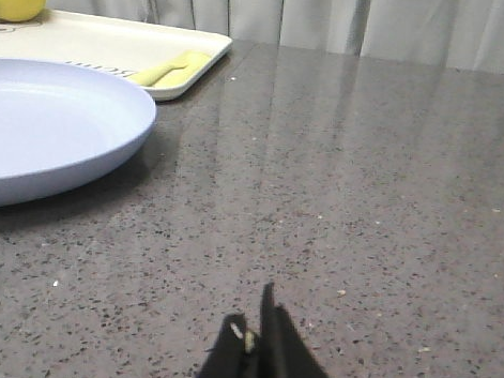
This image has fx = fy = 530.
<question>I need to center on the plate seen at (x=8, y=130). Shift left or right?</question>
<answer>left</answer>
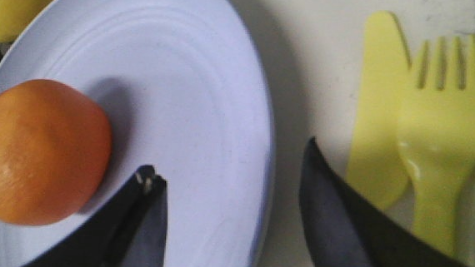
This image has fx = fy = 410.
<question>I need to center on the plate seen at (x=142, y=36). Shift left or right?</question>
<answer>left</answer>
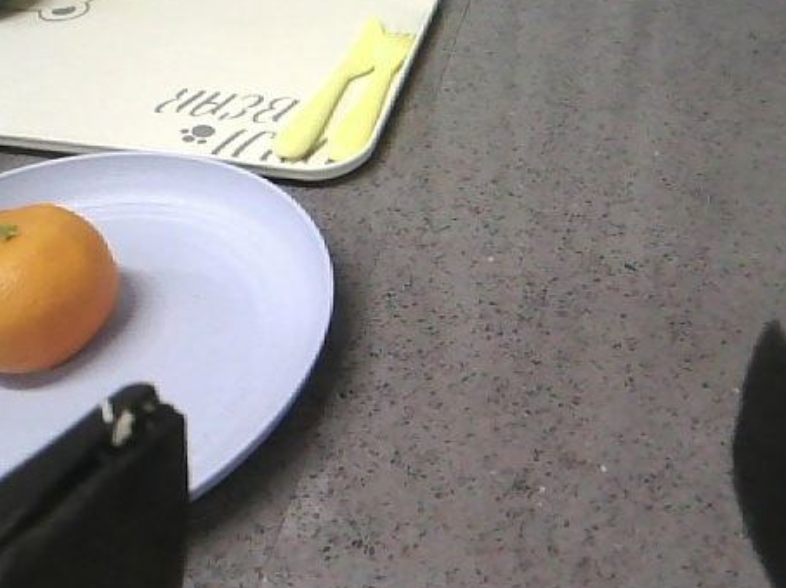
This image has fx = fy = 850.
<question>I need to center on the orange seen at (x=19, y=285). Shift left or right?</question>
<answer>left</answer>
